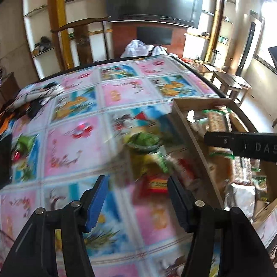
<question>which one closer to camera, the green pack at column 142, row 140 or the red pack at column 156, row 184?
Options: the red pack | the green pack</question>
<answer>the red pack</answer>
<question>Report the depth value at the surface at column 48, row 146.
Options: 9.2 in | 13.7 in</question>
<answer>9.2 in</answer>
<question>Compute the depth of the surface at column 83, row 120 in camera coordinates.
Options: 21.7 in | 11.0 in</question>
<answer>11.0 in</answer>
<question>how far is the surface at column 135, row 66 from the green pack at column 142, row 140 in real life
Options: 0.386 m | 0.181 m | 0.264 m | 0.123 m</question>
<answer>0.386 m</answer>
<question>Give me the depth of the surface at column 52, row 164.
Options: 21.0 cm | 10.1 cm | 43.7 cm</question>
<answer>21.0 cm</answer>
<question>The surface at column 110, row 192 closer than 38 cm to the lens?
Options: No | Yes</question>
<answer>Yes</answer>
